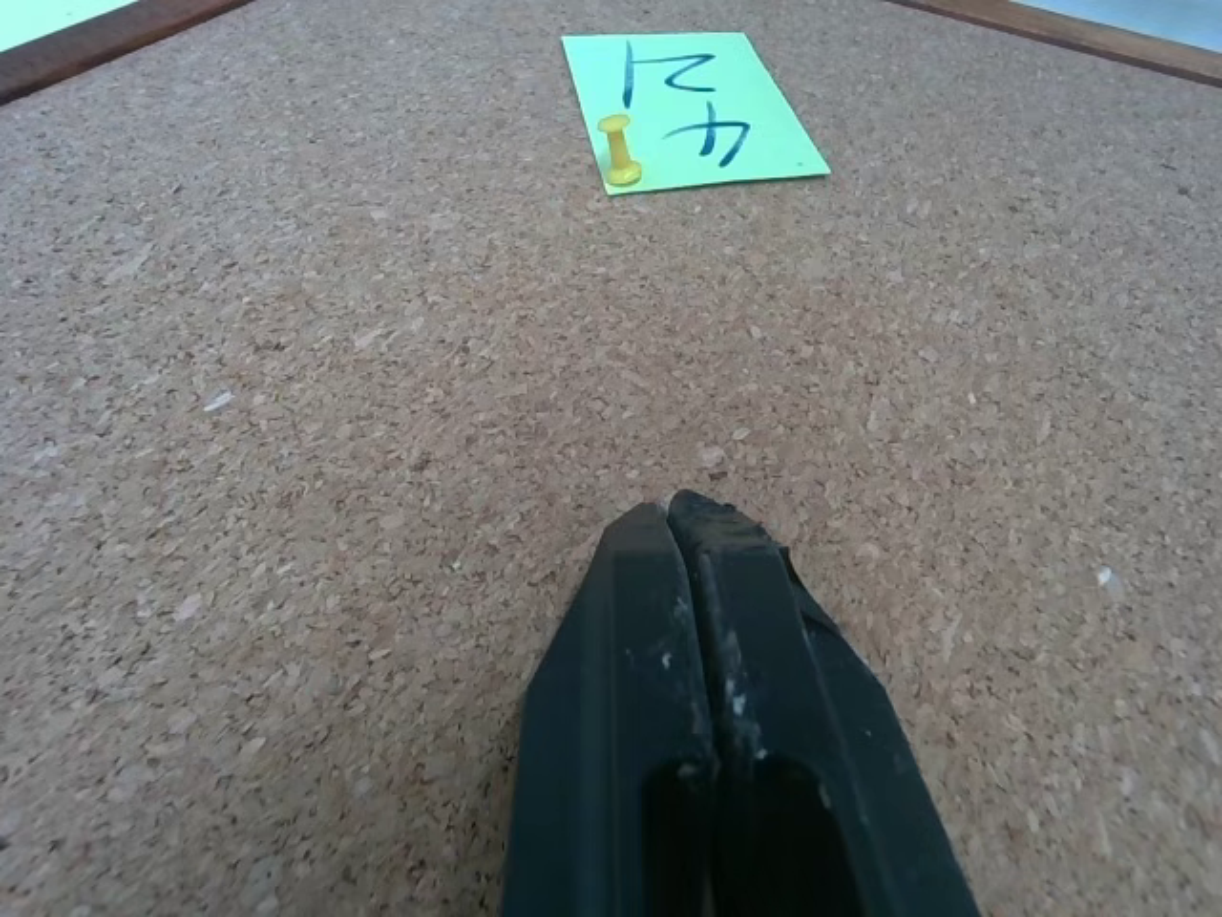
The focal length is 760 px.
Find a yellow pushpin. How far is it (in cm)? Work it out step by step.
Position in the image: (621, 151)
Endpoints: (614, 116), (625, 185)
Size in the image = √((625 − 614)² + (185 − 116)²) = 70 px
Real size ≈ 1.4 cm
Distance = focal length × real size / size in the image = 760 × 1.4 / 70 = 15.2 cm
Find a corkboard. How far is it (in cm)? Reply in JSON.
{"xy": [346, 440], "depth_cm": 11.3}
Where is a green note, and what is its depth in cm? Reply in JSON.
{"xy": [716, 113], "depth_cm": 17.9}
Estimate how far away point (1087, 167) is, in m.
0.17
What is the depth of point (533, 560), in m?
0.10
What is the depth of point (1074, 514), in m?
0.11
